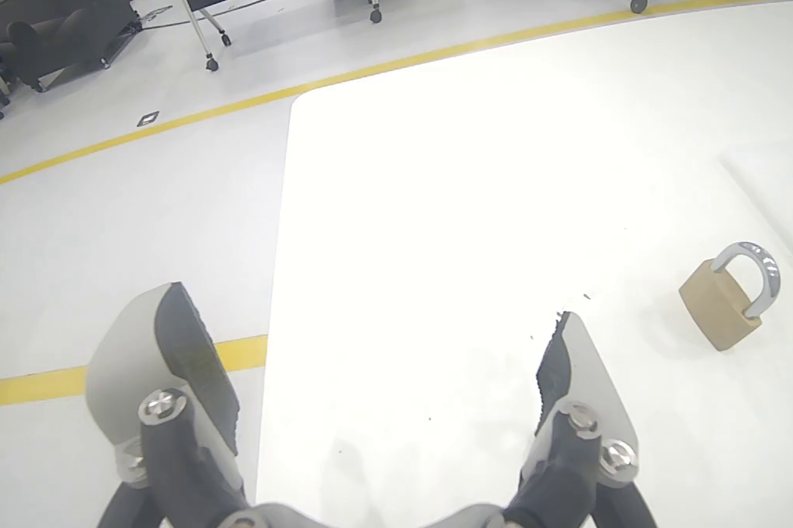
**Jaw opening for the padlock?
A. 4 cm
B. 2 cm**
A.

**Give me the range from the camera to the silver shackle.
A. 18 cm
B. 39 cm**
A.

